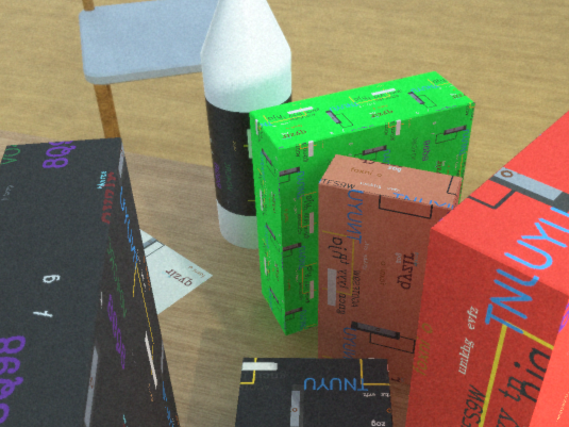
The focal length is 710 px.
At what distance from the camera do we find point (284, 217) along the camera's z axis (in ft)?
1.718

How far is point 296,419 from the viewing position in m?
0.476

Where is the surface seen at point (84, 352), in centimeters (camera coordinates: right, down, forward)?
(-6.7, 4.7, 24.0)

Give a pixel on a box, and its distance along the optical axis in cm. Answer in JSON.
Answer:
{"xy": [375, 258], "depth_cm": 48.9}

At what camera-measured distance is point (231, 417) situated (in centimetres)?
53.7

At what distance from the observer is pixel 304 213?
1.736 ft

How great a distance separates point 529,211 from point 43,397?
183mm

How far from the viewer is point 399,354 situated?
1.762ft

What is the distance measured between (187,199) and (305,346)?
9.50 inches

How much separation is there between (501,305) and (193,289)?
1.403 feet

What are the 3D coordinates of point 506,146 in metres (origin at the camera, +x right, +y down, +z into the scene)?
(0.702, -0.212, 2.224)

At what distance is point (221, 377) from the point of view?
0.568 meters

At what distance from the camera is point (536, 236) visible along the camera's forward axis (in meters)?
0.255

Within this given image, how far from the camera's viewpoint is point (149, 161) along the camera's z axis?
32.23 inches
